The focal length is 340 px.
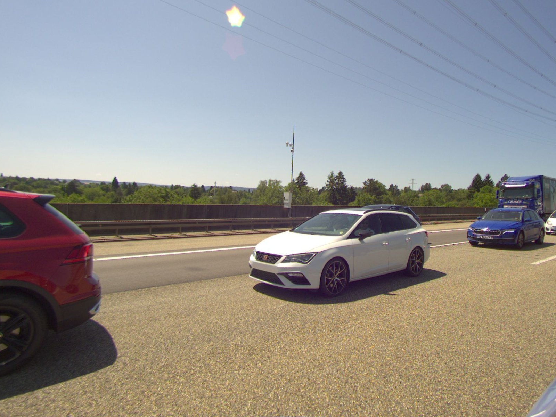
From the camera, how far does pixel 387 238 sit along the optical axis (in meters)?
6.63

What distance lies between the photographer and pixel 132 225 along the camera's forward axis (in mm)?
14408

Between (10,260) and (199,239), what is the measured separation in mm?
11510

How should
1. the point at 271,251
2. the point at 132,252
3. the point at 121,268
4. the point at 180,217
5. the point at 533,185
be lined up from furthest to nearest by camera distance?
the point at 533,185
the point at 180,217
the point at 132,252
the point at 121,268
the point at 271,251

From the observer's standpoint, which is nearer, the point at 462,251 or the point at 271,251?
the point at 271,251

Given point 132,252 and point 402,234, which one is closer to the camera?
point 402,234

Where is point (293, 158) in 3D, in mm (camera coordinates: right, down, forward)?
(926, -2891, 20835)

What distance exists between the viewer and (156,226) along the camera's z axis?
15025 mm

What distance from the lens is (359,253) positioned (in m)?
6.03

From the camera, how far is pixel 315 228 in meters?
7.48

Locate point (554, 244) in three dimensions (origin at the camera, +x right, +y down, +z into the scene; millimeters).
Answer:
(11084, 1388, 13436)

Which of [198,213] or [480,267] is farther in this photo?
[198,213]

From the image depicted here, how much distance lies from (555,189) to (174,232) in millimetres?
29914

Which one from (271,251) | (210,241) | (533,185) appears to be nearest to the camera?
(271,251)

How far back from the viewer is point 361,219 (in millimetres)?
6392

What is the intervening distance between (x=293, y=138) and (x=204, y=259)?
12.8 metres

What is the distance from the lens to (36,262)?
3229 millimetres

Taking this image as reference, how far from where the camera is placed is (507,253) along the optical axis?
1074 cm

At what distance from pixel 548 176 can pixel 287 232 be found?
93.8ft

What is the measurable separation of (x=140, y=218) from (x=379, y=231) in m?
12.3

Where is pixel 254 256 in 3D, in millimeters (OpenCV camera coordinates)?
(-420, 816, 6175)

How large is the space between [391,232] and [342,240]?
1.46 metres

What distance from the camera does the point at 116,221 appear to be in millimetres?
14046
